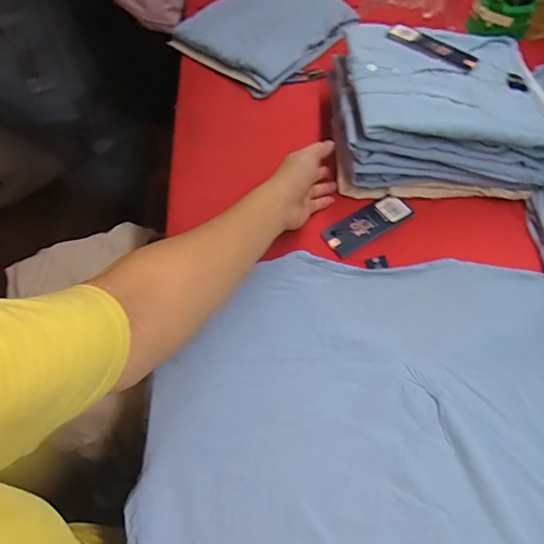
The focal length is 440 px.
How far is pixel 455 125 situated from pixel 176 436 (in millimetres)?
459

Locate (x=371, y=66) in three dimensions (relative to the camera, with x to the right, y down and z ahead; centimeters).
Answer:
(12.0, -24.1, 56.8)

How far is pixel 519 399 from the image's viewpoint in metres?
0.44

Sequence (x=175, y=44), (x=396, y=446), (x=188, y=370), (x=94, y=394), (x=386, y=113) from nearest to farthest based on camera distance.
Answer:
(x=94, y=394) → (x=396, y=446) → (x=188, y=370) → (x=386, y=113) → (x=175, y=44)

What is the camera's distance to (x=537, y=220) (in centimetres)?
55.9

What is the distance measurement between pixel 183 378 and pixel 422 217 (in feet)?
1.19

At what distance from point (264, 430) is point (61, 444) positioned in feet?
1.27

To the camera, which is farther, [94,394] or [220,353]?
[220,353]

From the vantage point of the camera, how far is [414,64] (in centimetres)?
58.1

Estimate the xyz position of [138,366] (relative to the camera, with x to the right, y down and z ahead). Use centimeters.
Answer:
(-10.1, 7.4, 33.0)

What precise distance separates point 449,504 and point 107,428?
496mm

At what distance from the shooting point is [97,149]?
1.48m

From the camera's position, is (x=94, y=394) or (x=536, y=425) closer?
(x=94, y=394)

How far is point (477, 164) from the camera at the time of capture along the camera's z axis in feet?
1.85

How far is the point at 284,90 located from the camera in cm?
71.2

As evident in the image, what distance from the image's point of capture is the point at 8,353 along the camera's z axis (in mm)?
195

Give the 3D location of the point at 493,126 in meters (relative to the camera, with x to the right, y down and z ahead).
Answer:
(0.249, -0.159, 0.522)

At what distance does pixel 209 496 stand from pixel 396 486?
0.18 meters

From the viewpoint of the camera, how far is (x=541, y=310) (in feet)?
1.64

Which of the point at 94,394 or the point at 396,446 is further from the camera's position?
the point at 396,446

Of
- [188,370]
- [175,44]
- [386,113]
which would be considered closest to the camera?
[188,370]

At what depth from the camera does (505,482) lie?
0.40 meters

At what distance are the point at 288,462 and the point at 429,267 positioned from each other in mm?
284
